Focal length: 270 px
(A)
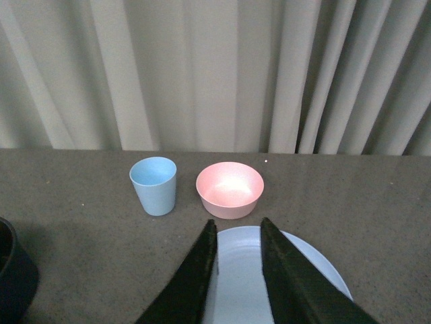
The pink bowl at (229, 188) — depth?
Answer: 20.4 in.
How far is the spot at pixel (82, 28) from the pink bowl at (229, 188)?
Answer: 15.9 in.
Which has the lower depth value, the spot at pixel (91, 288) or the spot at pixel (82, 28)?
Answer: The spot at pixel (91, 288).
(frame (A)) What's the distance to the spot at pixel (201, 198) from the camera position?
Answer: 18.1 in.
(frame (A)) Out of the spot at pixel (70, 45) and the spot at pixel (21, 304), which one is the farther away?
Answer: The spot at pixel (70, 45).
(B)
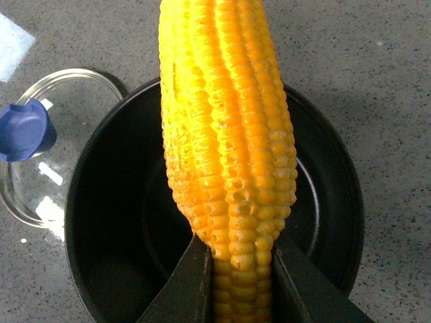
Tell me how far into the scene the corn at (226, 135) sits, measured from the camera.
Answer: 3.1 in.
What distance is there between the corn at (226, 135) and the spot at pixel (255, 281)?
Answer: 1.7 in.
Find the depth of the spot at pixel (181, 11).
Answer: 3.5 in.
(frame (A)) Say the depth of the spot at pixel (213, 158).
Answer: 24.0 in.
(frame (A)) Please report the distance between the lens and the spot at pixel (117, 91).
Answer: 21.1 in.
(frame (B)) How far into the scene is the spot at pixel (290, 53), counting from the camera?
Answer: 9.1 in.
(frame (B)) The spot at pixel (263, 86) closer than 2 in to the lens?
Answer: No.
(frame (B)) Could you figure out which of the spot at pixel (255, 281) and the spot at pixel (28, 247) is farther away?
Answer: The spot at pixel (28, 247).
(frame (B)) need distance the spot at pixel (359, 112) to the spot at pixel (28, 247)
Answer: 12.9 in.
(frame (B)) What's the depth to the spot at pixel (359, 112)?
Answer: 8.1 in.
